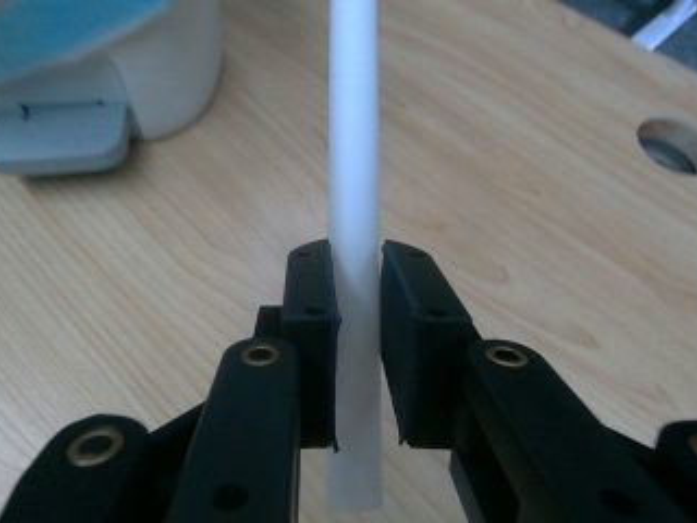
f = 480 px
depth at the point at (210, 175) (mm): 259
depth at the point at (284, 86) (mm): 304
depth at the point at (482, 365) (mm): 71
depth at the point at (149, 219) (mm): 239
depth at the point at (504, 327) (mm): 233
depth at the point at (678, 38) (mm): 1473
